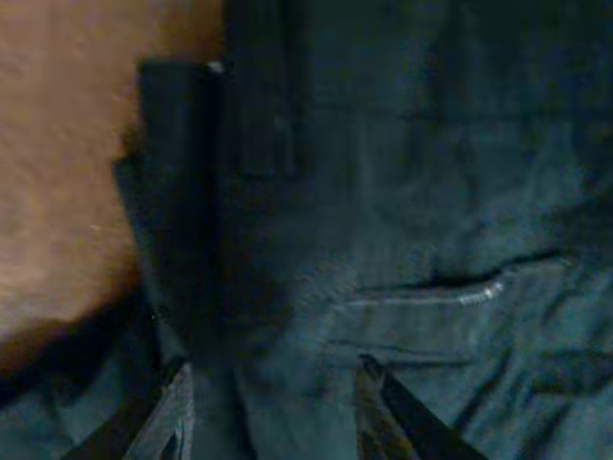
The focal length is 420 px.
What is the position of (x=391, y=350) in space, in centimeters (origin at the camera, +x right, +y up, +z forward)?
(3.2, -4.6, 15.9)

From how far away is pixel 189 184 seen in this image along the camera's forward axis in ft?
0.353

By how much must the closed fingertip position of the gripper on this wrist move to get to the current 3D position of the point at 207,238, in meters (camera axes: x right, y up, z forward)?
(-0.019, 0.032, 0.018)

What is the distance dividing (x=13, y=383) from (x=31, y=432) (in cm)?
1.5

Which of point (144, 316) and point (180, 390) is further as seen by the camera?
point (144, 316)

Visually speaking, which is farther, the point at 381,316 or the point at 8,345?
the point at 381,316

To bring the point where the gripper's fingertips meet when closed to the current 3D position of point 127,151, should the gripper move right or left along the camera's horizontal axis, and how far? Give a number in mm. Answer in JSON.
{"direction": "left", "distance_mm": 44}

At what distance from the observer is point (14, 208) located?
0.105 meters

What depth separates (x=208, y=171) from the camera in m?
0.109

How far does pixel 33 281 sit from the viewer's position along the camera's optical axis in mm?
111

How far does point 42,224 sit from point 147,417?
73 millimetres

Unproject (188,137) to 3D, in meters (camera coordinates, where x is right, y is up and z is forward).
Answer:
(-0.031, 0.024, 0.105)

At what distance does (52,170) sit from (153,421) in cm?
7.8

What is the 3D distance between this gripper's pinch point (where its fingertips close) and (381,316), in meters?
0.066

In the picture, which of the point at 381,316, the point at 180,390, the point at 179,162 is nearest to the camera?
the point at 180,390

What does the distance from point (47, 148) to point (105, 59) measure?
29 millimetres

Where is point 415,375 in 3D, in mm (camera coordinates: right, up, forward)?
(44, -58, 170)

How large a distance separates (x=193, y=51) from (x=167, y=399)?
91 millimetres

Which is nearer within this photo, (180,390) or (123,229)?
(180,390)

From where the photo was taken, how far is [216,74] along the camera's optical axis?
0.106m

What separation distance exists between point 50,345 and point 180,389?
0.204 feet

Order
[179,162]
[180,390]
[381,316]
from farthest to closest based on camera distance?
[381,316], [179,162], [180,390]

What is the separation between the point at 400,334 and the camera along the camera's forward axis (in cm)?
15.8

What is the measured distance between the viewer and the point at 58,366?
0.114m

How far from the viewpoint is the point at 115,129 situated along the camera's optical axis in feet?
0.372

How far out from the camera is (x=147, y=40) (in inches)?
4.43
